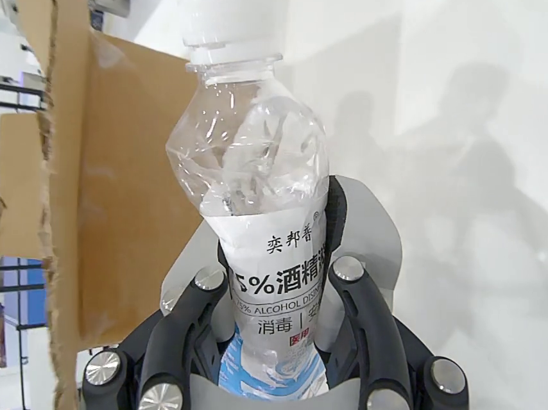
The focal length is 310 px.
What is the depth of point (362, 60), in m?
0.213
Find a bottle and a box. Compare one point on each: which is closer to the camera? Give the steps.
Bottle: pixel (247, 149), depth ≈ 8.2 cm
Box: pixel (90, 196), depth ≈ 22.1 cm
Compare the depths: 8.2 < 22.1
Answer: bottle
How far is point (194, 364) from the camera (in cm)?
7.1
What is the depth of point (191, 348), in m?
0.071
